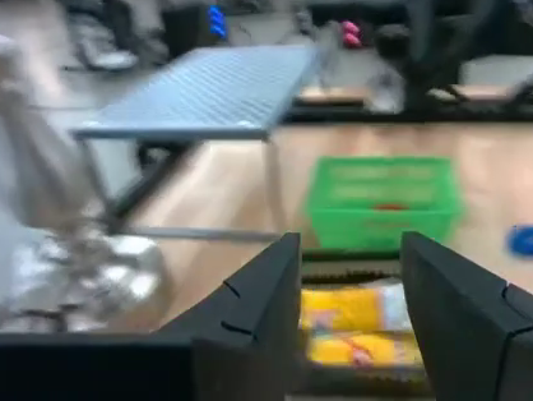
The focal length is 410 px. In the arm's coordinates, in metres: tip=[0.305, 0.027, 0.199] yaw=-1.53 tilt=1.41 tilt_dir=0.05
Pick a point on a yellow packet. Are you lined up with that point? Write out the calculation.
Yellow packet: pixel (358, 350)
Going straight down, the gripper lands: below the picture
Error right in the picture: about 0.004 m
Error up in the picture: about 0.104 m
Picture right, in the arm's axes = (cos(yaw), sin(yaw)) = (cos(-1.53), sin(-1.53)) = (0.041, -0.999)
Picture up, in the arm's axes = (-sin(yaw), cos(yaw)) = (0.999, 0.041)
Move = error right * picture right + error up * picture up = 0.004 * (0.041, -0.999) + 0.104 * (0.999, 0.041) = (0.104, 0.000) m
New position = tip + move = (0.305, 0.027) + (0.104, 0.000) = (0.409, 0.027) m
Distance to move = sqrt(0.104^2 + 0.000^2) = 0.104 m
Lined up (within 0.02 m)? 0.104 >= 0.02, so no
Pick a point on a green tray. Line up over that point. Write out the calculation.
Green tray: pixel (379, 197)
Going straight down, the gripper lands: below the picture
Error right in the picture: about 0.049 m
Error up in the picture: about 0.334 m
Picture right, in the arm's axes = (cos(yaw), sin(yaw)) = (cos(-1.53), sin(-1.53)) = (0.041, -0.999)
Picture up, in the arm's axes = (-sin(yaw), cos(yaw)) = (0.999, 0.041)
Move = error right * picture right + error up * picture up = 0.049 * (0.041, -0.999) + 0.334 * (0.999, 0.041) = (0.336, -0.035) m
New position = tip + move = (0.305, 0.027) + (0.336, -0.035) = (0.641, -0.008) m
Distance to move = sqrt(0.336^2 + (-0.035)^2) = 0.338 m
Lined up before the move (within 0.02 m)? 0.338 >= 0.02, so no
